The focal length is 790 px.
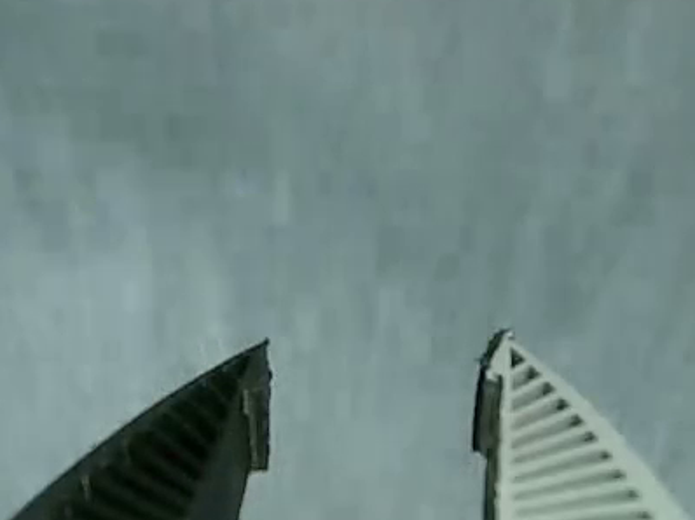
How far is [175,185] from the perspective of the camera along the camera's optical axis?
0.544 feet

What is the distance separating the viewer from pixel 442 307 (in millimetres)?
172

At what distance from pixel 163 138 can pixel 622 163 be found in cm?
9.9

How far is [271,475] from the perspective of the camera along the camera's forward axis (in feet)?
0.557

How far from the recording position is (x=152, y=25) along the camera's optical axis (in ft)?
0.535

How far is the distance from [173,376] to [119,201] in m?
0.039

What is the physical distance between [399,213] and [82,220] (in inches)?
2.66

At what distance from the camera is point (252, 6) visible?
0.541 feet

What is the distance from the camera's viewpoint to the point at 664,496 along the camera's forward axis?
0.094 metres

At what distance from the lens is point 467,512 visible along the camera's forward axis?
6.84 inches

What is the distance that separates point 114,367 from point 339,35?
3.37 inches

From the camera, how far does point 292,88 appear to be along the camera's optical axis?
16.7 centimetres

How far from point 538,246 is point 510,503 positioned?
0.089 m

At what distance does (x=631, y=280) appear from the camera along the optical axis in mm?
176

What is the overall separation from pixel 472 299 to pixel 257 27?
0.243ft

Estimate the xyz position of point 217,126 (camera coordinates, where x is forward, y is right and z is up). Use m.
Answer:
(0.166, -0.028, 0.028)

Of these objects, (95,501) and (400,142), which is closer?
(95,501)

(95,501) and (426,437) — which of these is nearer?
(95,501)

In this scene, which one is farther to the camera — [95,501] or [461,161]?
[461,161]

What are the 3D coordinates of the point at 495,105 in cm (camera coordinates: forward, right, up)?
(17.1, 3.1, 3.3)

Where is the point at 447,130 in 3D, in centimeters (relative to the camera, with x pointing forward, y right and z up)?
(17.0, 2.1, 2.8)
